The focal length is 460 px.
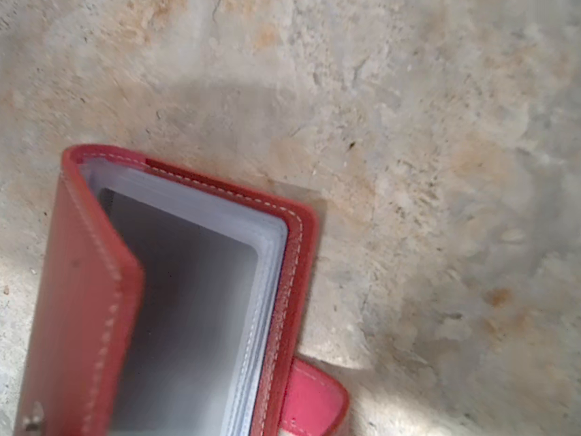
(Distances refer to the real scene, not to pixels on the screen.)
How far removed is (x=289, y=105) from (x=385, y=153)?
2.9cm

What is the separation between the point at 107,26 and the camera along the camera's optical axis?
14.5cm

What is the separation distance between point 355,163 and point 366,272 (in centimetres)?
2.6

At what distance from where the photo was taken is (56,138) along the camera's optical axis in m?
0.16

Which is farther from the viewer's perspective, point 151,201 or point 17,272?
point 17,272

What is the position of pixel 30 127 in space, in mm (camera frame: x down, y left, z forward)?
(-30, 93, 164)

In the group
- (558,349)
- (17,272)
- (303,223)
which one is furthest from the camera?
(17,272)

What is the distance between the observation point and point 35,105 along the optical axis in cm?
16.2

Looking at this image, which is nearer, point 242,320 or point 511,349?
point 511,349

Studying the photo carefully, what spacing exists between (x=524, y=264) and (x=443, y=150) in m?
0.03

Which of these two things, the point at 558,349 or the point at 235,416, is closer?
the point at 558,349

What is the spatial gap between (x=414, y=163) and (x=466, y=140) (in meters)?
0.01

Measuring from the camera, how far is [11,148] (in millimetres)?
169

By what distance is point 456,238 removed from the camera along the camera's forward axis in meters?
0.11

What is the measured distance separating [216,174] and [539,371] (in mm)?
95

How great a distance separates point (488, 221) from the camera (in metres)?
0.11

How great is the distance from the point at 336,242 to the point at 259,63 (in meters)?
0.05

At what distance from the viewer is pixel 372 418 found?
0.12m

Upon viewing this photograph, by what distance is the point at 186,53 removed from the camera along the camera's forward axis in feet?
0.44

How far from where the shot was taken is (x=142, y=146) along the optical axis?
5.70 inches

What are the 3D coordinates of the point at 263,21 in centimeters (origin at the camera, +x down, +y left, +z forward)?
(-4.9, 0.8, 12.3)

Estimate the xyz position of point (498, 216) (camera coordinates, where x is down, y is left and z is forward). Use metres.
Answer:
(0.000, -0.047, 0.105)

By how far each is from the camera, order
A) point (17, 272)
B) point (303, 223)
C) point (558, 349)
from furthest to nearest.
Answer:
point (17, 272) > point (303, 223) > point (558, 349)
